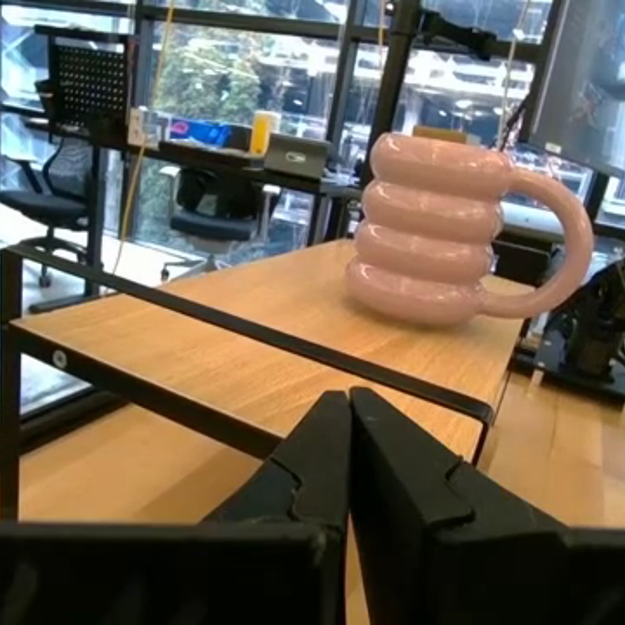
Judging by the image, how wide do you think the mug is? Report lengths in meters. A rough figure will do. Roughly 0.12 m.
